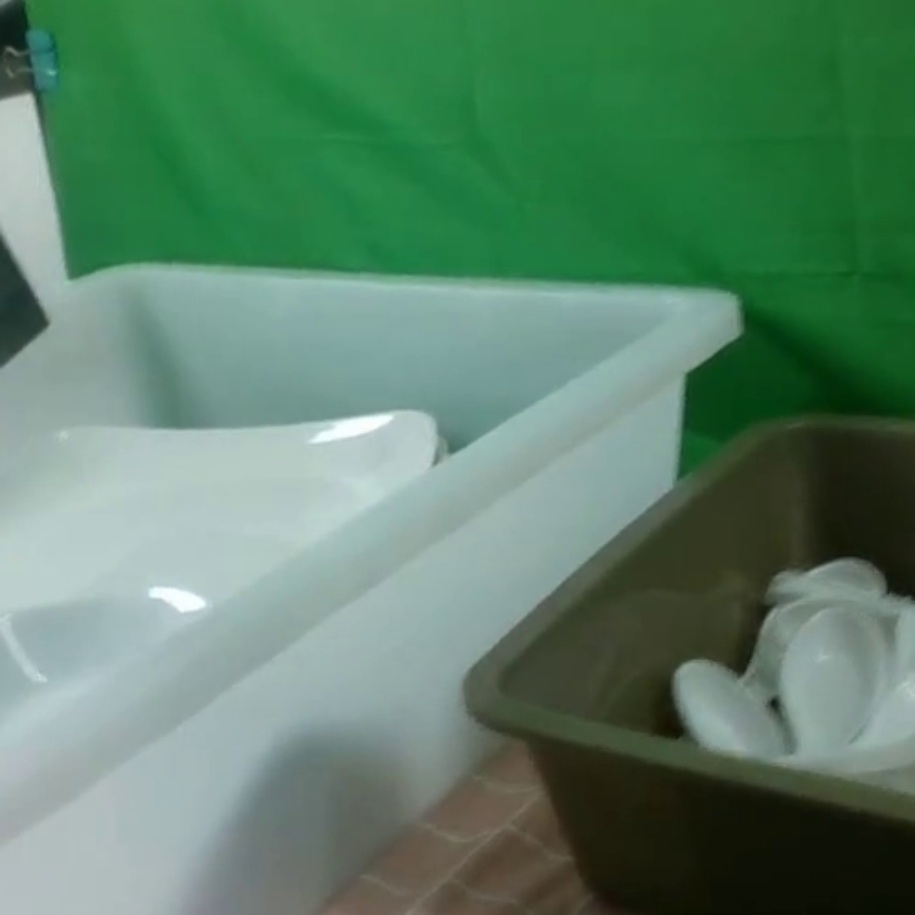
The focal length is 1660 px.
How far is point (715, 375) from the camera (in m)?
0.81
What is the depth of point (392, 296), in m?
0.85
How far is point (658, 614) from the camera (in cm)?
64.9
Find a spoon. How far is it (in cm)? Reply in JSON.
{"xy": [833, 667], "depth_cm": 64.8}
